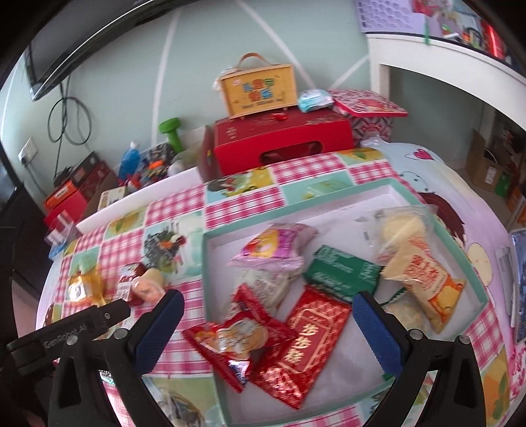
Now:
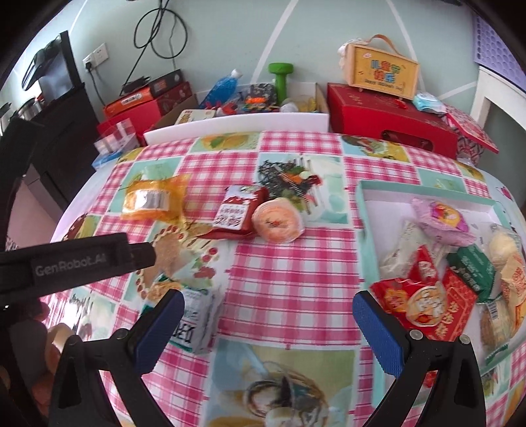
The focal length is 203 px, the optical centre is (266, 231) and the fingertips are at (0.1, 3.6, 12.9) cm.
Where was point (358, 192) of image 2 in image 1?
[202, 245]
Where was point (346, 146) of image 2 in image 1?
[209, 195]
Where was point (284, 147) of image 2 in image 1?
[161, 216]
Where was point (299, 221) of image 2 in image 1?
[158, 286]
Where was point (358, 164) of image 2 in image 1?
[218, 210]
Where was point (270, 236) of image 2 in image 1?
[150, 300]
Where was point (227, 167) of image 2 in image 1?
[126, 248]
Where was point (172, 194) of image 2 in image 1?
[92, 283]
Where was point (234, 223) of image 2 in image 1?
[125, 296]
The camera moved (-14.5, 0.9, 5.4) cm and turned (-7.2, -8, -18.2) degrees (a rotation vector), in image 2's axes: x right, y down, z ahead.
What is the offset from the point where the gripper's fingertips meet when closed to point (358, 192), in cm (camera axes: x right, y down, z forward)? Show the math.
In image 1: (202, 245)
Lens distortion: too large to triangulate
Estimated depth ≈ 20.5 cm
Right of the camera ≈ 10.1 cm
Down from the camera ≈ -4.4 cm
Offset = (right, down, depth) - fingertips = (10.1, -4.4, 20.5) - (0.1, 3.6, 12.9) = (10.0, -8.0, 7.6) cm
Is that point where the fingertips would close? no
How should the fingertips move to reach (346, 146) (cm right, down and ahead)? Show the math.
In image 1: (209, 195)
Lens distortion: too large to triangulate
Estimated depth ≈ 27.7 cm
Right of the camera ≈ 12.3 cm
Down from the camera ≈ -13.2 cm
Offset = (right, down, depth) - fingertips = (12.3, -13.2, 27.7) - (0.1, 3.6, 12.9) = (12.2, -16.8, 14.8) cm
Is that point where the fingertips would close? no
